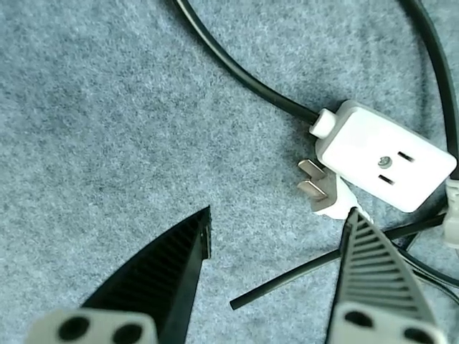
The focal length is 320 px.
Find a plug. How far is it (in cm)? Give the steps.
Pixel: (374, 152)
Edges: (318, 120), (436, 188)
Apparent span = √((436 − 318)² + (188 − 120)²) = 136 px
Physical span ≈ 5.5 cm
Depth = focal length × physical span / apparent span = 320 × 5.5 / 136 = 12.9 cm
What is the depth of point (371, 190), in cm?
13.6
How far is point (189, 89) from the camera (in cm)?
13.9
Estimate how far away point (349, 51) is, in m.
0.128
